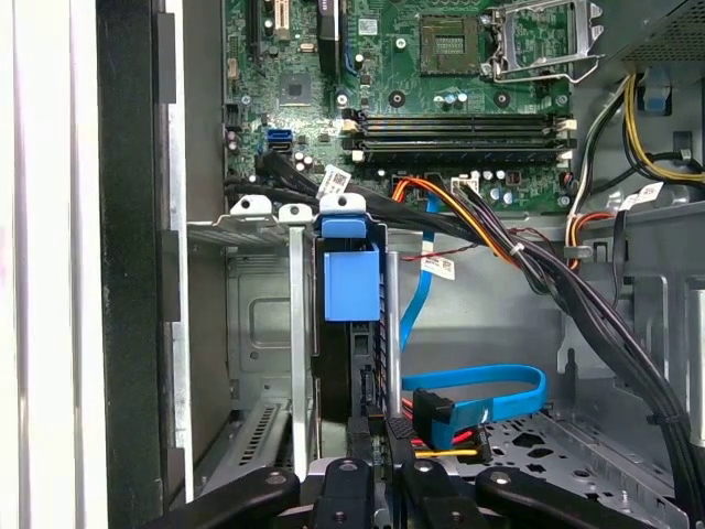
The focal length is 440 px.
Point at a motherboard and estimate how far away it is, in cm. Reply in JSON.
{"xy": [372, 88], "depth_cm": 30.9}
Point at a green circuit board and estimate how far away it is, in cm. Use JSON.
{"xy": [388, 30], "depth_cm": 30.9}
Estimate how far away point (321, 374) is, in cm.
17.1
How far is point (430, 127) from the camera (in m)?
0.301
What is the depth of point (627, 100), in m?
0.296
